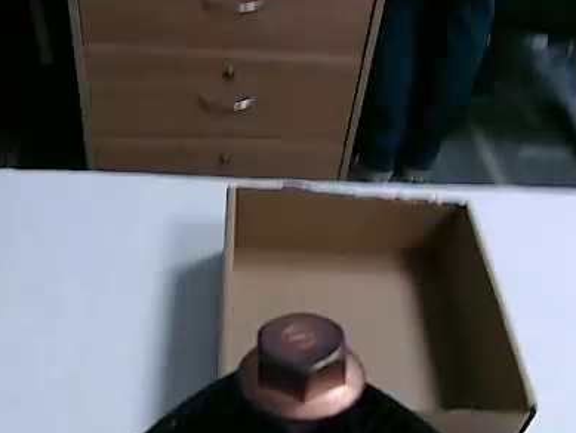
Q1. In terms of distance from the camera, by what margin does the point at (444, 298) exceed the point at (467, 398)?
(A) 0.16 m
(B) 0.06 m
(C) 0.09 m
A1. (B)

Q2. Say the depth of the wooden drawer cabinet near (225, 49).
(A) 0.33 m
(B) 0.63 m
(C) 1.21 m
A2. (C)

Q3. How much distance separates the camera from the box near (366, 286)?
(A) 0.81 m
(B) 0.22 m
(C) 0.42 m
A3. (C)

Q4. Who is nearer to the camera, the point at (424, 166) or the point at (219, 146)?
(A) the point at (219, 146)
(B) the point at (424, 166)
A4. (A)

Q5. Of the point at (551, 172) and the point at (330, 116), which is a longer way from the camera?
(A) the point at (330, 116)
(B) the point at (551, 172)
A5. (B)

Q6. What is the distance between the camera and the point at (123, 46)?
(A) 0.72 m
(B) 1.18 m
A6. (B)

